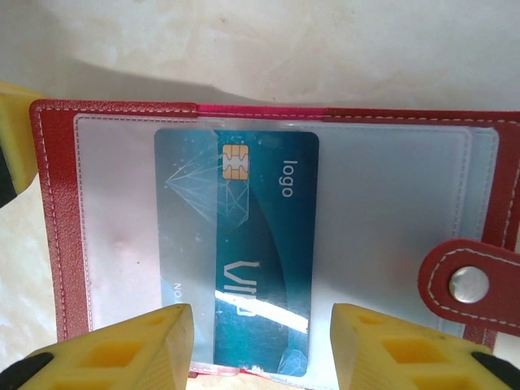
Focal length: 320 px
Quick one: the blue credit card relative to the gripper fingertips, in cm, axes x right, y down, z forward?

(-0.6, -4.0, 0.5)

